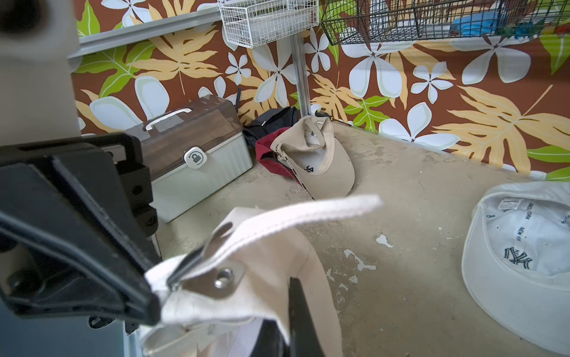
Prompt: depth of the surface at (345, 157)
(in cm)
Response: 51.9 cm

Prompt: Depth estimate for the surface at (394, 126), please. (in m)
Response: 0.659 m

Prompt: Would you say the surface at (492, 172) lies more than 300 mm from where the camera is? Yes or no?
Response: Yes

